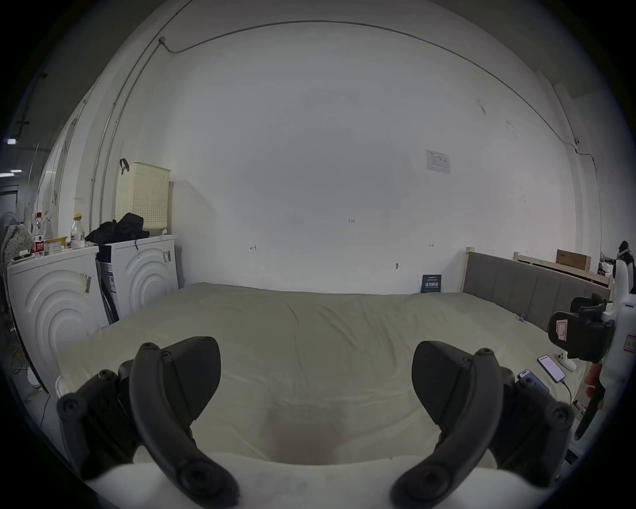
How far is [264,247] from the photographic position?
1.21 metres

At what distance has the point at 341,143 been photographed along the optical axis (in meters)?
1.11

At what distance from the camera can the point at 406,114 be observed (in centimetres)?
106.5

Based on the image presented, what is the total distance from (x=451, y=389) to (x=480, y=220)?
5.726 ft

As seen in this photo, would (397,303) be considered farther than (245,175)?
No

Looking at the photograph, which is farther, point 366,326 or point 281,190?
point 281,190

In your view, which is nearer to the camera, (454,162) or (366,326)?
(366,326)

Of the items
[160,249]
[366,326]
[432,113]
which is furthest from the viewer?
[432,113]

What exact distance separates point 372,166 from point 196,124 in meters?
1.44

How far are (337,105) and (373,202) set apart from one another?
0.77 metres

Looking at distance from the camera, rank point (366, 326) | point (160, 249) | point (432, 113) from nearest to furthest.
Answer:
1. point (366, 326)
2. point (160, 249)
3. point (432, 113)

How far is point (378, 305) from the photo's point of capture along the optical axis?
38.32 inches

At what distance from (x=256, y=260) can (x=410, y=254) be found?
1055 millimetres

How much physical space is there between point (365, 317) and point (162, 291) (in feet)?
4.09

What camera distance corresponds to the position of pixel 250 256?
3.985 ft

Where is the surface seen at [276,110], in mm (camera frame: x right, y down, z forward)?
(-302, -1047, 1072)

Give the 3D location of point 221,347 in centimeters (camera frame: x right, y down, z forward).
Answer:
(-32.3, 30.8, 52.3)

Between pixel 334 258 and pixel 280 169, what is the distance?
687 millimetres

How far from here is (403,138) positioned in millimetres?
1097

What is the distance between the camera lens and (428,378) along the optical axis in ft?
0.22

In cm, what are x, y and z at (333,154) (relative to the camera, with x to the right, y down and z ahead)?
(9.9, -66.6, 112.3)

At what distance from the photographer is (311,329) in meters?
0.71

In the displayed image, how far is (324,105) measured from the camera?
1067 millimetres
